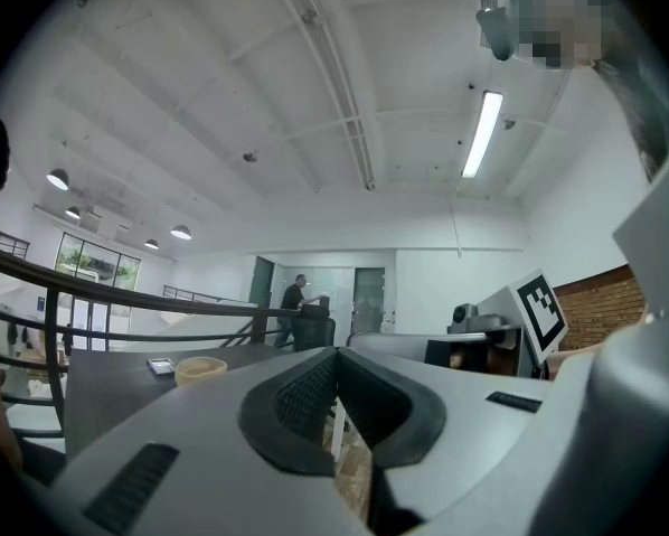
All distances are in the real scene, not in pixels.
Question: Tell me the distance between point <382, 294> and point <229, 275>.
Answer: Looks like 13.1 feet.

Question: Tell me the distance between point <195, 149> and point <317, 142>.
Answer: Looks like 7.5 feet.

Question: Tell me the distance between point <188, 214> and point <264, 265>.
Answer: Looks like 8.9 feet.

Question: depth of point <382, 294> relative to point <233, 179>, how much more
Answer: 3.7 feet.

Question: I want the one farther from the camera, point <195, 149> or point <264, 265>.
Answer: Point <264, 265>, it's more distant.

Question: In this picture, how far from the camera is point <229, 275>?
Answer: It's 13.3 feet away.

Question: How far back from the lens is point <188, 214>?
Answer: That's 12.4 feet.

Question: How far away from the viewer does point <317, 142> sit?
Answer: 7.6 feet.

